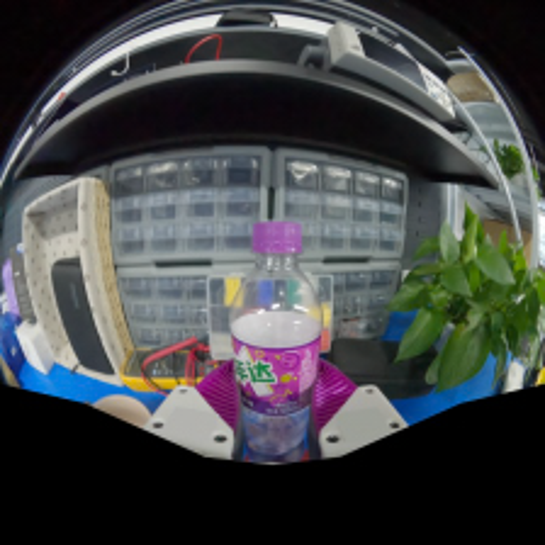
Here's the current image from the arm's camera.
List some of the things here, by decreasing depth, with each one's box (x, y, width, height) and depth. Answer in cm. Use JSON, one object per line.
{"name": "clear plastic box", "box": [321, 224, 29, 27], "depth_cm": 35.4}
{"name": "clear plastic box", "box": [353, 197, 27, 27], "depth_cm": 34.8}
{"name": "clear plastic box", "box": [382, 178, 22, 26], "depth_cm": 34.4}
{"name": "clear plastic box", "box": [321, 195, 32, 26], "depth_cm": 33.9}
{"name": "clear plastic box", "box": [353, 170, 29, 30], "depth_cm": 33.3}
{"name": "clear plastic box", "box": [285, 190, 36, 29], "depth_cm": 32.7}
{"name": "clear plastic box", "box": [221, 221, 32, 30], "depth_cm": 32.4}
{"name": "clear plastic box", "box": [321, 165, 32, 30], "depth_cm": 32.2}
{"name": "clear plastic box", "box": [221, 187, 39, 32], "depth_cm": 31.2}
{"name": "clear plastic box", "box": [285, 161, 34, 29], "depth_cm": 31.0}
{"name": "clear plastic box", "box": [221, 156, 39, 31], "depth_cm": 29.6}
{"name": "clear plastic box", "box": [117, 226, 27, 29], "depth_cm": 29.0}
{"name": "clear plastic box", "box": [148, 192, 30, 29], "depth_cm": 28.9}
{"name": "clear plastic box", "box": [182, 158, 39, 29], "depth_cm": 28.3}
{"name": "clear plastic box", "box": [112, 195, 34, 29], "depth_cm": 27.7}
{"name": "clear plastic box", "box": [146, 161, 34, 31], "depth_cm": 27.3}
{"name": "clear plastic box", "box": [114, 165, 32, 32], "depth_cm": 26.2}

